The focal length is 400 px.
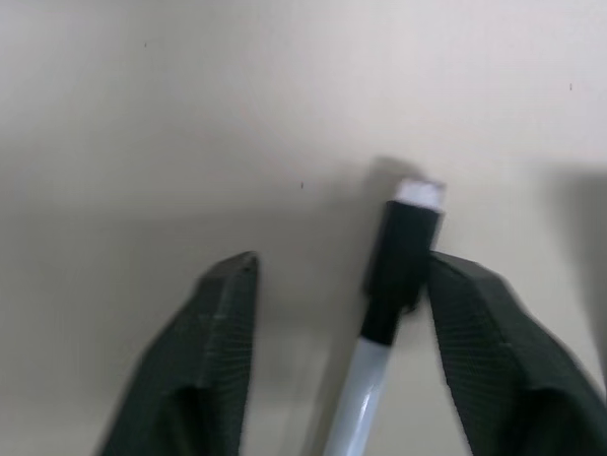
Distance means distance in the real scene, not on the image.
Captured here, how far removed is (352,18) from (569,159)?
0.07m

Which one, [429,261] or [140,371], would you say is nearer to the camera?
[140,371]

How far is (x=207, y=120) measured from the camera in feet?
0.35

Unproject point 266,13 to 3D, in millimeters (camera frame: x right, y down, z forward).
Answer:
(-10, -57, 107)

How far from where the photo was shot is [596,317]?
10.7 centimetres

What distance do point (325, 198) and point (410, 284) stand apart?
1.23 inches

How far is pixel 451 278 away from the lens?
87 mm

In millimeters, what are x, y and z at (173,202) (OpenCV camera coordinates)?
(-35, -7, 108)

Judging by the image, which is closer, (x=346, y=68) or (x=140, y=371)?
(x=140, y=371)

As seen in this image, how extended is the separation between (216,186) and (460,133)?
67 millimetres

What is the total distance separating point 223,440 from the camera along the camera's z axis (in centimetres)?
6.7

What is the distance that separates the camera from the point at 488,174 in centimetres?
10.7

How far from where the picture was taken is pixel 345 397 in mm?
101

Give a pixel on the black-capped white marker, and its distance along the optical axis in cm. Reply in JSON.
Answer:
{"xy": [392, 290], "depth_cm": 10.1}

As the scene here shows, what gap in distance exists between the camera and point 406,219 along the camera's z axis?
0.10 m

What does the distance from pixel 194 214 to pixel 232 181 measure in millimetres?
14

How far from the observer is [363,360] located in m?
0.10

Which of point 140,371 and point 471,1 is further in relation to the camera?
point 471,1
